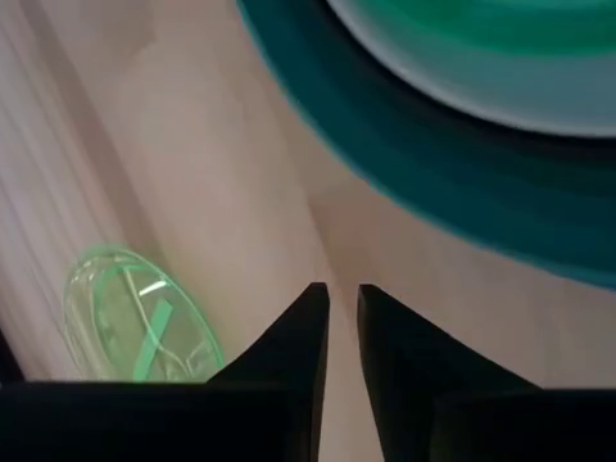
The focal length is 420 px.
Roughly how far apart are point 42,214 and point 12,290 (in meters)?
0.11

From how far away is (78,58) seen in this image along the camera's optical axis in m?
0.25

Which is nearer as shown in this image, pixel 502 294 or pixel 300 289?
pixel 502 294

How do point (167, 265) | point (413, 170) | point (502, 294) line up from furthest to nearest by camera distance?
point (167, 265), point (502, 294), point (413, 170)

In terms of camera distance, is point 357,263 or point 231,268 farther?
point 231,268

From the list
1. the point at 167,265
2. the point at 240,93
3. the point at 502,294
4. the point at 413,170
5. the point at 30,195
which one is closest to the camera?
the point at 413,170

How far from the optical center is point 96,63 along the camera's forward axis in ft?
0.80

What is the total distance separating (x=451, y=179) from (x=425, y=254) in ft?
0.17

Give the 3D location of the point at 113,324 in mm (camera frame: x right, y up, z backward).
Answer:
(-143, -68, -305)

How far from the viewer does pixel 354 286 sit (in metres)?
0.20

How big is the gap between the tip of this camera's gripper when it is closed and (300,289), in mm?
105

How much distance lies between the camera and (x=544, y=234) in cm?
12.7

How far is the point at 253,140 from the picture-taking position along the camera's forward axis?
0.665 feet

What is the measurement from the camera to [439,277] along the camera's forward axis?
17.6 centimetres

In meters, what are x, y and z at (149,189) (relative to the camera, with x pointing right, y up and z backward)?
(-0.094, 0.025, -0.248)

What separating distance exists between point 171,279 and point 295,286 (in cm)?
9.0

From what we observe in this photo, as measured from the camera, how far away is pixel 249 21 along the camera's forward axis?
139 millimetres

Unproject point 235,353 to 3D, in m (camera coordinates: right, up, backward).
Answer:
(-0.043, -0.073, -0.248)

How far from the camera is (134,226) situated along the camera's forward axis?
265 mm

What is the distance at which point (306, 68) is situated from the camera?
138 mm

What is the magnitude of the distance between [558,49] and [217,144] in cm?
15.2

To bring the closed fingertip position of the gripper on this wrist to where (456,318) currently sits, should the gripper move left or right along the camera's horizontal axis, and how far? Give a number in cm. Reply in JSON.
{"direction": "right", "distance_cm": 5.3}

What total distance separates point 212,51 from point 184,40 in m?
0.02

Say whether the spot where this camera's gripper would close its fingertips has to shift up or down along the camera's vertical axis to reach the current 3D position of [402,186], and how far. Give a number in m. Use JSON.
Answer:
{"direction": "up", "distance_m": 0.034}

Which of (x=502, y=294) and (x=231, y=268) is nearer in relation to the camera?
(x=502, y=294)

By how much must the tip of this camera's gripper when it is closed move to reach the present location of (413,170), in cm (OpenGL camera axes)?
(2.3, 4.0, -2.6)

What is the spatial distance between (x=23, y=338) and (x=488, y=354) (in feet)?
1.32
